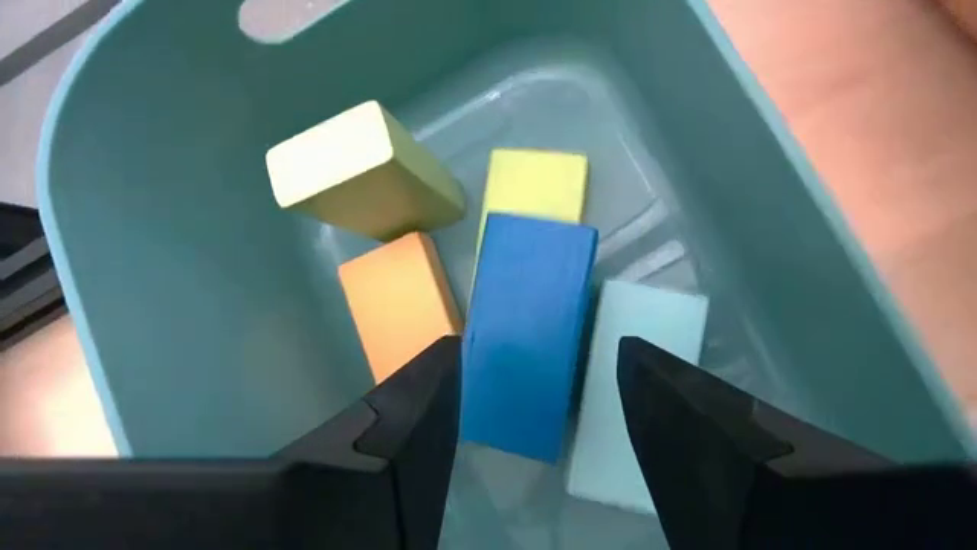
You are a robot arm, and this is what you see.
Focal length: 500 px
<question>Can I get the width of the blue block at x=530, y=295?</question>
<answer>0.030 meters.</answer>
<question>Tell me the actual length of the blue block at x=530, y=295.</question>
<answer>0.060 meters.</answer>
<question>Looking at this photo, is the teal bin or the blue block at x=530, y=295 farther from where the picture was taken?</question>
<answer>The teal bin.</answer>
